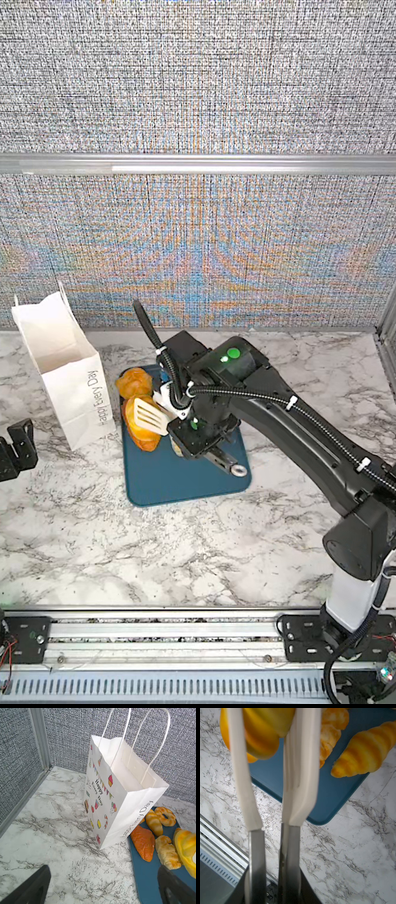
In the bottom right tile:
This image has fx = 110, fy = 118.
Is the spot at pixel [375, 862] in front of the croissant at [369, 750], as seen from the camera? no
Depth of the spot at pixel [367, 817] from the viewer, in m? approximately 0.335m
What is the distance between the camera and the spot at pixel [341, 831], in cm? approximately 33.9cm
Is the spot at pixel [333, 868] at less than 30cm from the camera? no
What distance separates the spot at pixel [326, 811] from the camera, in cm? approximately 31.3cm
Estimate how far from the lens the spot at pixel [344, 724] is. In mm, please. approximately 225mm
